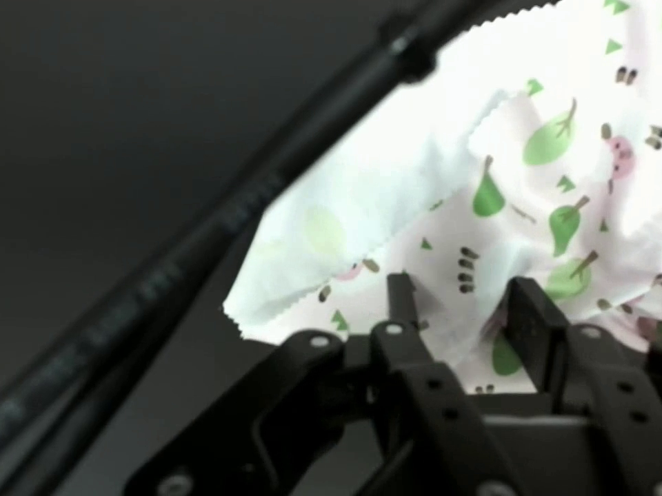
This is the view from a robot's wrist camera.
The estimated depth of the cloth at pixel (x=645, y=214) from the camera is 15.2 centimeters.
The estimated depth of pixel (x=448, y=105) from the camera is 15.0 centimeters.
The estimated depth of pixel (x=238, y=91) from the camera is 15.9 centimeters.
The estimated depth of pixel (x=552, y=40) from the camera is 14.1 centimeters.
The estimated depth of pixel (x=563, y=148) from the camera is 14.9 centimeters.
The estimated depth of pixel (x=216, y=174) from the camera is 17.0 centimeters.
